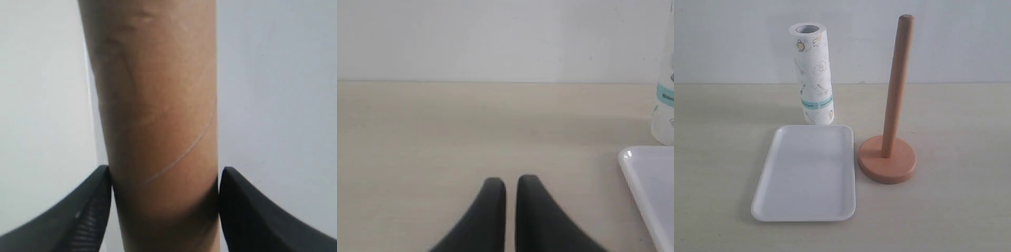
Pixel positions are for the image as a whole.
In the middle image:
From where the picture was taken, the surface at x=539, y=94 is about 65.8 cm away.
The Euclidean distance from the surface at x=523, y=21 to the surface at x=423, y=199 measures 35.5 cm.
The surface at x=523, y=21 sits 64.3 cm from the camera.
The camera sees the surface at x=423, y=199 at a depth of 42.3 cm.
